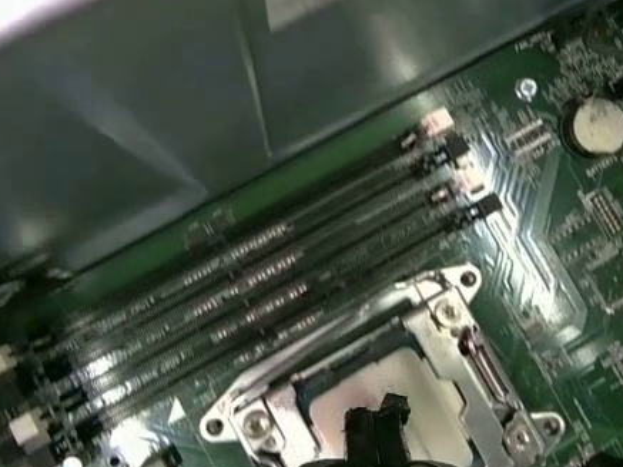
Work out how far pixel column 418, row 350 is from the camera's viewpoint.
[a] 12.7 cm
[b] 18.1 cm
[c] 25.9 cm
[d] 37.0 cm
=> [b]
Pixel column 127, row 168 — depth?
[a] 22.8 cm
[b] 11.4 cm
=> [b]
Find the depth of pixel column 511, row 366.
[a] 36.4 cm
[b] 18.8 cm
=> [b]
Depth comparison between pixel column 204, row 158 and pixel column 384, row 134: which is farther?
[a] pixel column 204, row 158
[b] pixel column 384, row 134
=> [b]
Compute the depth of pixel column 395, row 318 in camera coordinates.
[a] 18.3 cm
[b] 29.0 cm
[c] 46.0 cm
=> [a]
